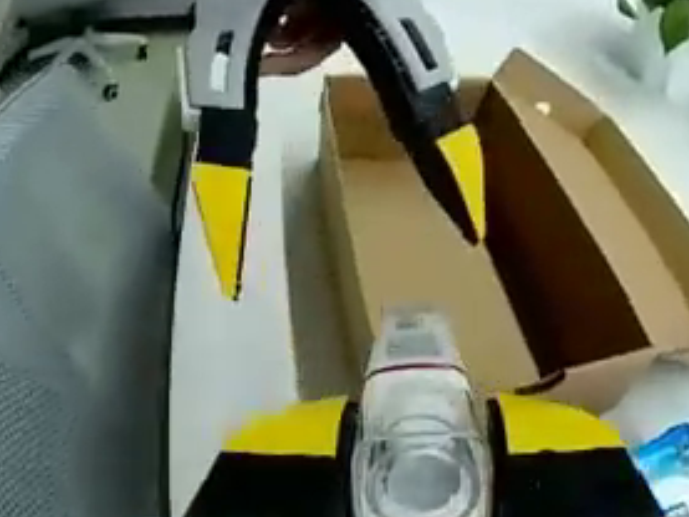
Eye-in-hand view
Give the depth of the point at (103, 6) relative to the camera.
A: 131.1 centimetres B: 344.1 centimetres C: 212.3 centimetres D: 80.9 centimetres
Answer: C: 212.3 centimetres
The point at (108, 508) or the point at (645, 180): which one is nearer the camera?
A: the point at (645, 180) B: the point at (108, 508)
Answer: B: the point at (108, 508)
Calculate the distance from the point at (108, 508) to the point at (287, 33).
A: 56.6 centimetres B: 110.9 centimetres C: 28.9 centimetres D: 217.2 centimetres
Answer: C: 28.9 centimetres
